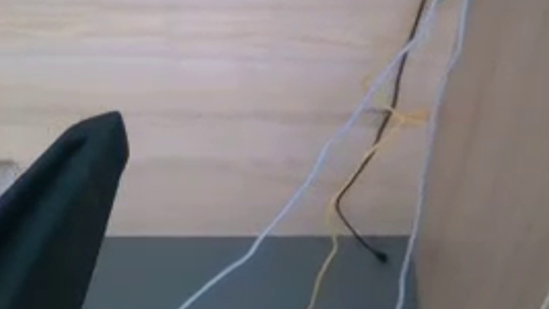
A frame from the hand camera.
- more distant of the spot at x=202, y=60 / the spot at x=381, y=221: spot at x=381, y=221
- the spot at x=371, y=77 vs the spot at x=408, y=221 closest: spot at x=371, y=77
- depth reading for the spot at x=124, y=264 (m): 1.40
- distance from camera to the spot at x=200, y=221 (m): 1.40
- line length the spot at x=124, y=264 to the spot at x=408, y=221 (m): 0.57
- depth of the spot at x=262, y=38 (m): 1.08
